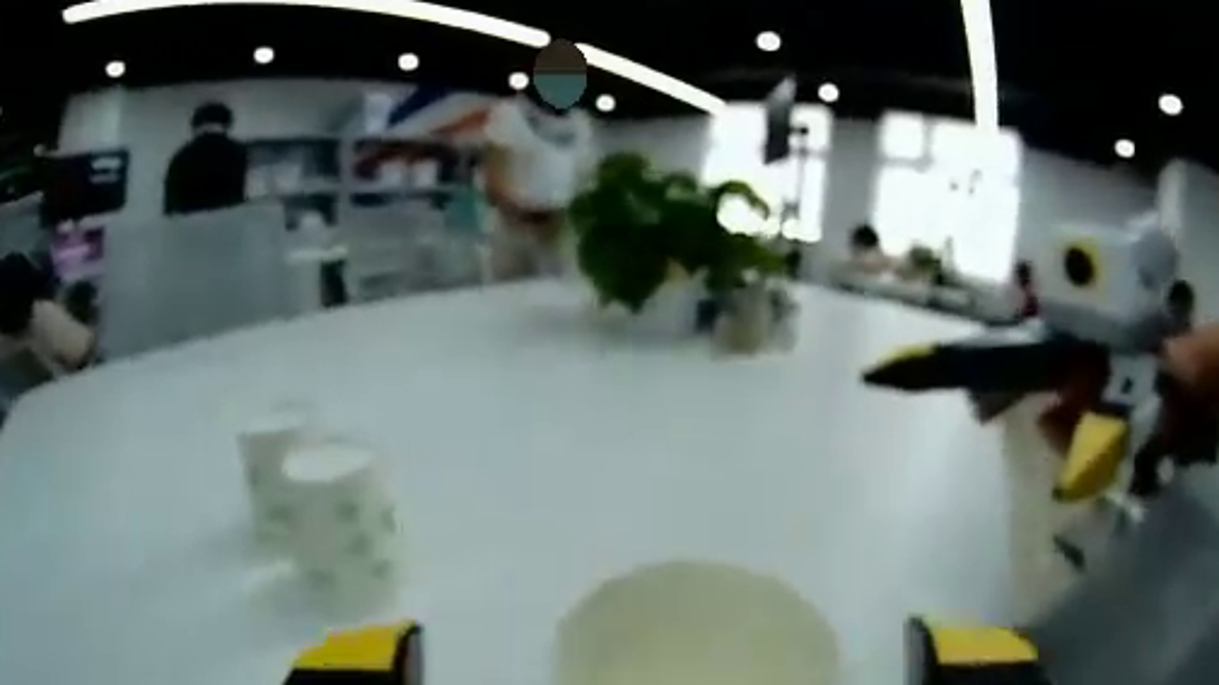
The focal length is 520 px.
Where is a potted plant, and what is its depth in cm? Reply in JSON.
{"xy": [650, 232], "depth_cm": 72.4}
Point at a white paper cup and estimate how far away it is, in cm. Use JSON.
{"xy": [343, 546], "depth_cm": 21.6}
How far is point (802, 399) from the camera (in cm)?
62.9
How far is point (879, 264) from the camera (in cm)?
365.0
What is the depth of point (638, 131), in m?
6.031
